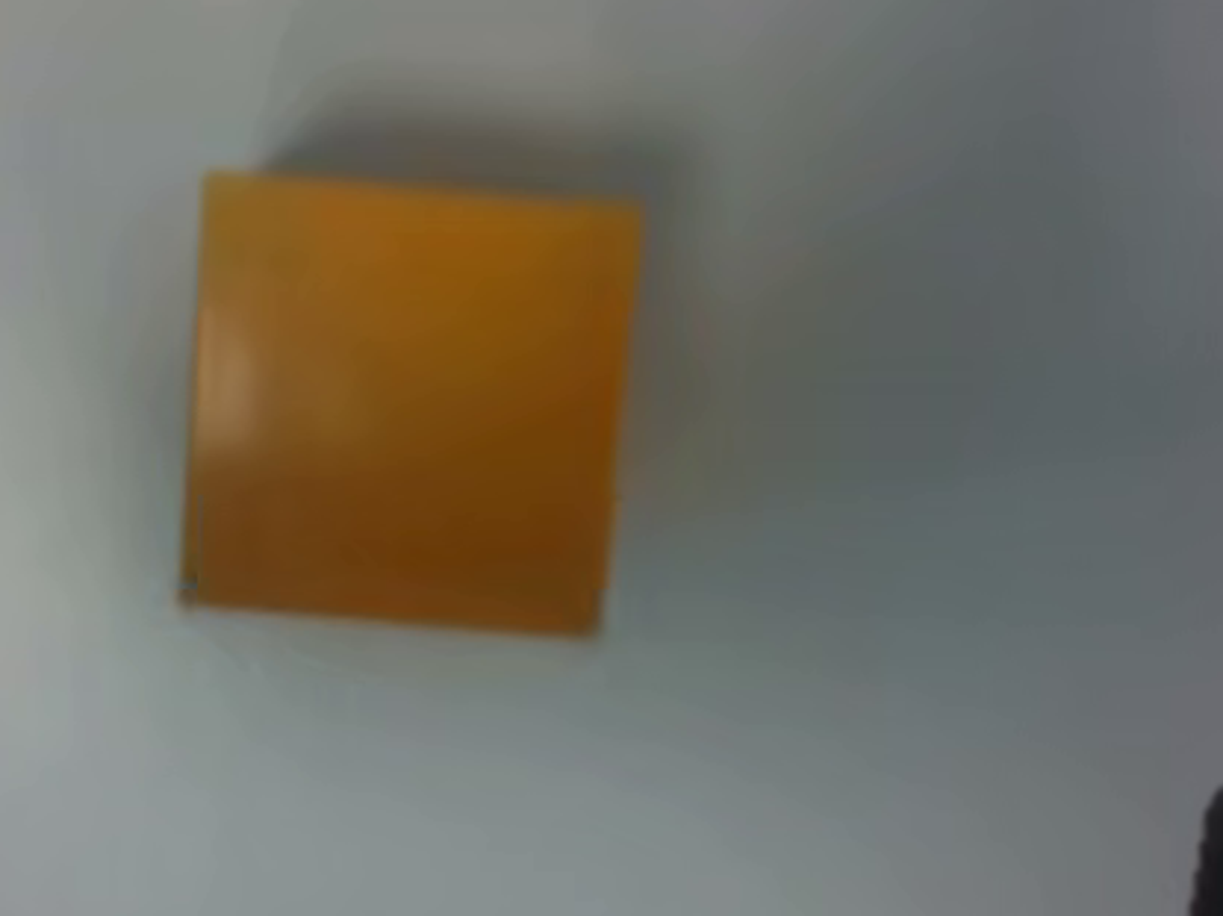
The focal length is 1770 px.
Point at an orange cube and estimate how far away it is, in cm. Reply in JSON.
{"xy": [411, 399], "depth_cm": 15.9}
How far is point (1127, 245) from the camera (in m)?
0.177
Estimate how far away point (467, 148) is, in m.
0.179
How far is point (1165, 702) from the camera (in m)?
0.182
